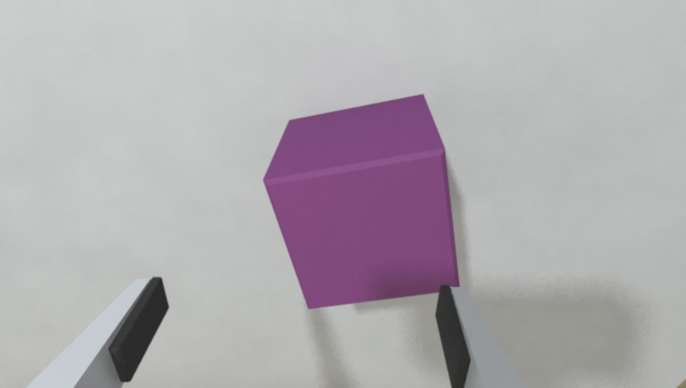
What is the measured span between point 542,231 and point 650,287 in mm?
63

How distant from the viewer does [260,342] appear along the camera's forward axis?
0.227 metres

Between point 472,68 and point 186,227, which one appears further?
point 186,227

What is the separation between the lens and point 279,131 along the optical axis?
6.51 inches

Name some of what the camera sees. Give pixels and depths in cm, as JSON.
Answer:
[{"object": "block", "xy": [365, 203], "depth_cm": 12.1}]

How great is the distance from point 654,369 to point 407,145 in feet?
0.683

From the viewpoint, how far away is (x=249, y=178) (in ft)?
0.579

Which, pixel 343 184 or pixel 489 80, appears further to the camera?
pixel 489 80

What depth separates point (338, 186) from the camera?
118 mm

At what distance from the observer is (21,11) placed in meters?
0.147

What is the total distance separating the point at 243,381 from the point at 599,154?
0.702ft

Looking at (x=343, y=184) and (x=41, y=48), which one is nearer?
(x=343, y=184)

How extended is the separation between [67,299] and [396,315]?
16.8cm

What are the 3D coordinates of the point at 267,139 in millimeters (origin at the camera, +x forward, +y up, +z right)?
(167, 22, -30)

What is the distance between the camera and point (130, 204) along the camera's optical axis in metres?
0.186

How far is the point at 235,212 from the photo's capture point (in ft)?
0.609

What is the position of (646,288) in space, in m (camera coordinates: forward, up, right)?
(0.196, -0.044, 0.140)

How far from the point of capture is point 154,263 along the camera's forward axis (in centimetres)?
20.2
